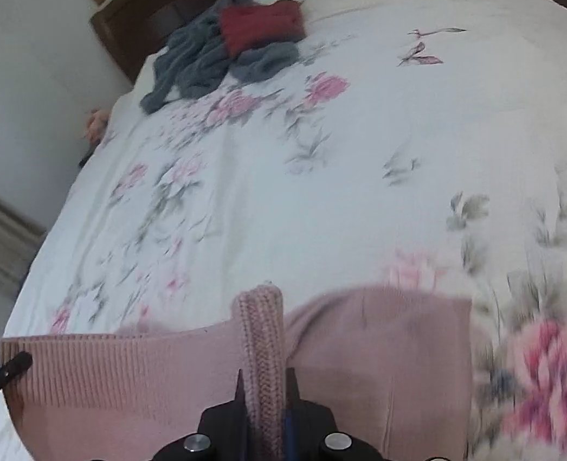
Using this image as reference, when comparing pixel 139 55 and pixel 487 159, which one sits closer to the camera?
pixel 487 159

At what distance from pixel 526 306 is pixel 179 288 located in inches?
16.56

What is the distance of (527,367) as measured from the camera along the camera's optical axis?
176 mm

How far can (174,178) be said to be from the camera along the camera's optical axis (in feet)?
2.178

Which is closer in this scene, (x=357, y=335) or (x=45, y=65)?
(x=357, y=335)

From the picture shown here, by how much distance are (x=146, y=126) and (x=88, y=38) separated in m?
1.053

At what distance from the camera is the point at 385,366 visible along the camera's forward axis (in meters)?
0.228

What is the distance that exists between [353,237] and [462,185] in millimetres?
128

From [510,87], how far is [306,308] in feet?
1.334

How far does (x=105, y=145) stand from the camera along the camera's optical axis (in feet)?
3.786

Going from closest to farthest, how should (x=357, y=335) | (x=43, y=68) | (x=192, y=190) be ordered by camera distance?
(x=357, y=335), (x=192, y=190), (x=43, y=68)

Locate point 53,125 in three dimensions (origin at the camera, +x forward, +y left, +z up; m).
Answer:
(1.461, 1.242, 0.651)

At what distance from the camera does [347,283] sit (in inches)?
12.17

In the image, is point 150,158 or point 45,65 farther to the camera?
point 45,65

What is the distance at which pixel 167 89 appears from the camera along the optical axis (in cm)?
100.3

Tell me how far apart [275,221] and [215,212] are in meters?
0.129

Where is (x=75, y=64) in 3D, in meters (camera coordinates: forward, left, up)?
(1.491, 1.164, 1.039)

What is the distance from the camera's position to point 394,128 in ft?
1.342

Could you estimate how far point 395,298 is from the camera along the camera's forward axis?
0.861ft

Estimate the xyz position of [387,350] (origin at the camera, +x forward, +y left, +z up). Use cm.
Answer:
(23.6, -8.2, -8.9)

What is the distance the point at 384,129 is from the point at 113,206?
0.653m

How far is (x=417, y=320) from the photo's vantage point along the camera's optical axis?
9.26 inches

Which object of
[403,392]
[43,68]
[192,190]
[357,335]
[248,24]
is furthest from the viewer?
[43,68]
